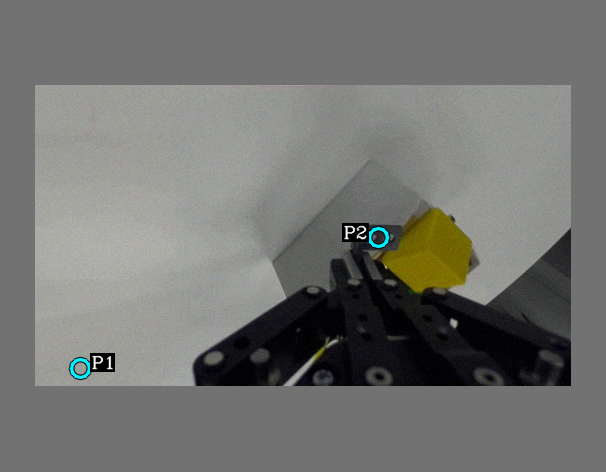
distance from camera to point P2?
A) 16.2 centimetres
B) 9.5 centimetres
A) 16.2 centimetres
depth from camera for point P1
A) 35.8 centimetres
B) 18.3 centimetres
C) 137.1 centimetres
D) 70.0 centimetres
A) 35.8 centimetres
